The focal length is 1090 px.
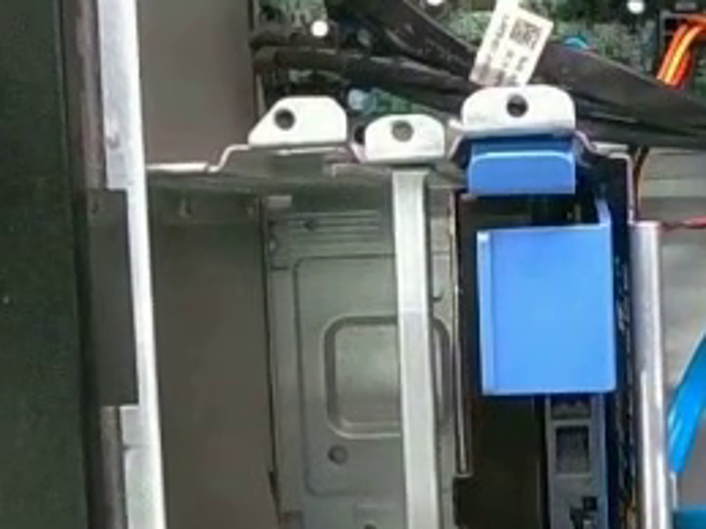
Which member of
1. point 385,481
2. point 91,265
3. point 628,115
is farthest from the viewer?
point 385,481

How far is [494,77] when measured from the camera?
0.241 metres

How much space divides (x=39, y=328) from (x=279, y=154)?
0.045 metres

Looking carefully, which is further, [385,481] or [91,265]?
[385,481]

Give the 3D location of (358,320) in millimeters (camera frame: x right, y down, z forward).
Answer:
(3, 17, 329)

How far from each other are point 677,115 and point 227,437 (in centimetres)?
13.5

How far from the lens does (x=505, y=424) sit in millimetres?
174

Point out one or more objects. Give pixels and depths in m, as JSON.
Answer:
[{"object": "metal drive cage", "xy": [336, 421], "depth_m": 0.332}, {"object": "disk", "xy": [543, 304], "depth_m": 0.167}]

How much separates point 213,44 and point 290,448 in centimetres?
12.5

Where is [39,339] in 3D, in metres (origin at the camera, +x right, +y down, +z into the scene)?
(-0.044, 0.011, 0.165)

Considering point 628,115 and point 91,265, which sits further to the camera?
point 628,115

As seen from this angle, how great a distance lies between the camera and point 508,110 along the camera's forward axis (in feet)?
0.546

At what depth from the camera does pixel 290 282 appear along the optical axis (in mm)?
333

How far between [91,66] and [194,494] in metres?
0.111

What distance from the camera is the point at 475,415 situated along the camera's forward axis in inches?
6.85

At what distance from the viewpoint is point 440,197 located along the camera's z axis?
0.176 m

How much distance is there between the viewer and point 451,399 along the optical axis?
0.178 metres

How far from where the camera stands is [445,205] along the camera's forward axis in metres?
0.176
